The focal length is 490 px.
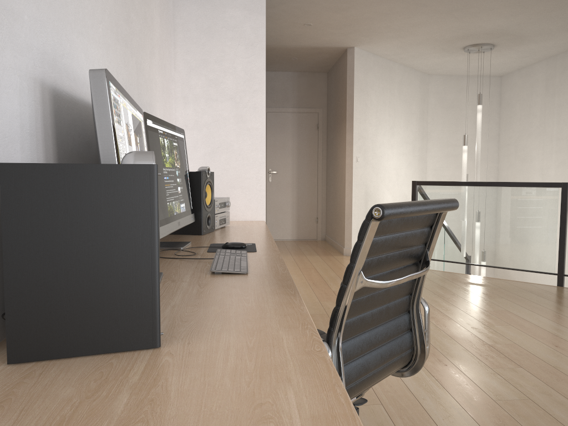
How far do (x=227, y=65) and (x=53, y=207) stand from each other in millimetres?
2643

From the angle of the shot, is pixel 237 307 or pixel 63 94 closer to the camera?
pixel 237 307

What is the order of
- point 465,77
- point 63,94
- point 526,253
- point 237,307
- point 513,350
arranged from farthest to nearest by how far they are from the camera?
point 465,77 > point 526,253 > point 513,350 > point 63,94 > point 237,307

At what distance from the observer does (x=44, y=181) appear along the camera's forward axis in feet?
2.60

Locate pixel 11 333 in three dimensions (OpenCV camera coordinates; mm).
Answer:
(-439, 194, 793)

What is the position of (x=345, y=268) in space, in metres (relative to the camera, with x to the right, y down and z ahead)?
(0.70, 0.63, 5.64)

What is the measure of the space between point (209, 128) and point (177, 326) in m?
2.43

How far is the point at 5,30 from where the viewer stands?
930 millimetres

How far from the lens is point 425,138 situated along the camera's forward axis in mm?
8012

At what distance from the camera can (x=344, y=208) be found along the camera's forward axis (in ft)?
21.5

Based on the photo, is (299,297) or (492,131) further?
(492,131)

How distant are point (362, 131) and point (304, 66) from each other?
1.62 m

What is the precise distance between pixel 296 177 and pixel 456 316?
4.58 metres

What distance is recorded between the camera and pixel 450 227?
5429mm

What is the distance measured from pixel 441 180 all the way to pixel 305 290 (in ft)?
14.8

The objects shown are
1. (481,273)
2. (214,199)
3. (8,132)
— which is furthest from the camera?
(481,273)

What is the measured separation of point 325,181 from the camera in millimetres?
7994

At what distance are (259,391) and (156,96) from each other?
2128mm

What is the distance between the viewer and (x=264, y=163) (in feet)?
10.9

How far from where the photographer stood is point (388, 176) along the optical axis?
7141 mm

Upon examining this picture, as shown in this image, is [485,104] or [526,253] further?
[485,104]

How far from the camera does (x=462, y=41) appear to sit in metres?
6.03

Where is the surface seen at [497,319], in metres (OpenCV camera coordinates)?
(1.58, 0.79, 3.65)
